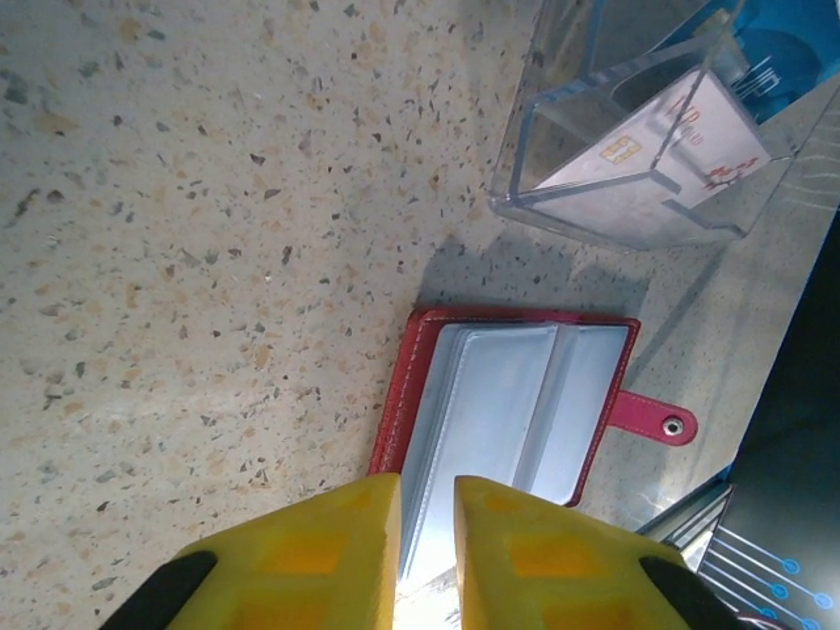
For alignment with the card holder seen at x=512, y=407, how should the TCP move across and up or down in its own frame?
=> Right 31mm and down 42mm.
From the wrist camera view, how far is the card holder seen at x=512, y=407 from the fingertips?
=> 98mm.
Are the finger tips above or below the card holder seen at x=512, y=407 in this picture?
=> Below.
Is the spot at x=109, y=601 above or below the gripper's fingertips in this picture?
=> Below.
